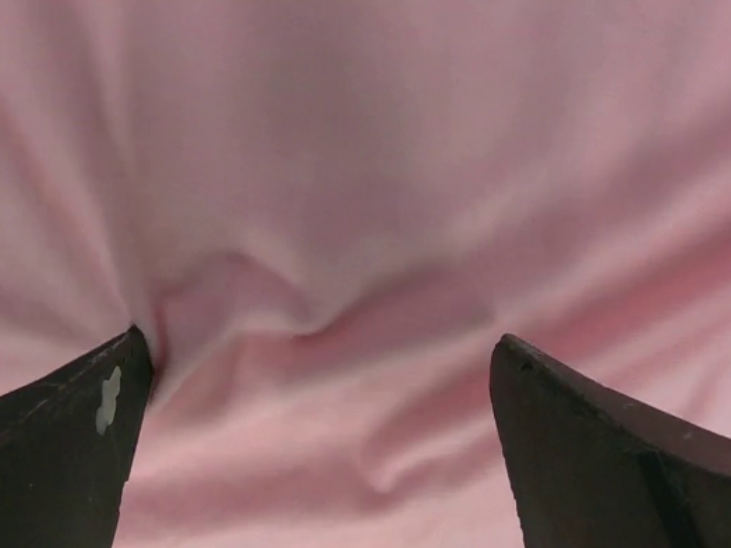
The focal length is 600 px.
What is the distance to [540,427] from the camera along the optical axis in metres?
0.117

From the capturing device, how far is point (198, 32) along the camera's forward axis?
0.384 ft

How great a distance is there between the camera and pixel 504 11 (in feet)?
0.424

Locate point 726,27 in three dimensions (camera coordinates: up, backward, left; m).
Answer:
(0.056, -0.142, -0.081)

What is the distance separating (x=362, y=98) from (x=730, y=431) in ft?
0.556

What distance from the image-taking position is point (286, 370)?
0.158 metres

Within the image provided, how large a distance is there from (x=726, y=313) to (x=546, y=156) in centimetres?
8.1

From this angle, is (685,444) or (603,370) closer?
(685,444)

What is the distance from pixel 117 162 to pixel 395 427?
0.344ft

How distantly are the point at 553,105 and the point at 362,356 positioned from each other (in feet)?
0.254

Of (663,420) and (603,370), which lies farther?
(603,370)

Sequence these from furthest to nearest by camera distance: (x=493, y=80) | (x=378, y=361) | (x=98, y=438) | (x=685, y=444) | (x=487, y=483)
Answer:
(x=487, y=483)
(x=378, y=361)
(x=493, y=80)
(x=98, y=438)
(x=685, y=444)

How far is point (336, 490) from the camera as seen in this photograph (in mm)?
182

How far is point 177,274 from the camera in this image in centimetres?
13.9

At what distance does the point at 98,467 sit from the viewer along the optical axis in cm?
11.2

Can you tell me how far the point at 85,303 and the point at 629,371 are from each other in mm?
154

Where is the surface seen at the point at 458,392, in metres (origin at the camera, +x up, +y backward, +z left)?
(-0.034, -0.174, -0.026)

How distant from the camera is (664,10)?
13.7 centimetres

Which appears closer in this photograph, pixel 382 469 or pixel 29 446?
pixel 29 446

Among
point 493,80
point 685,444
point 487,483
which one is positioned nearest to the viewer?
point 685,444

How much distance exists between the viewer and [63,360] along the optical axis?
14.3 cm

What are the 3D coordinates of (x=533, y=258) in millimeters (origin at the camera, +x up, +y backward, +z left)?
(4, -159, -43)

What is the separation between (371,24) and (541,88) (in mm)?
42
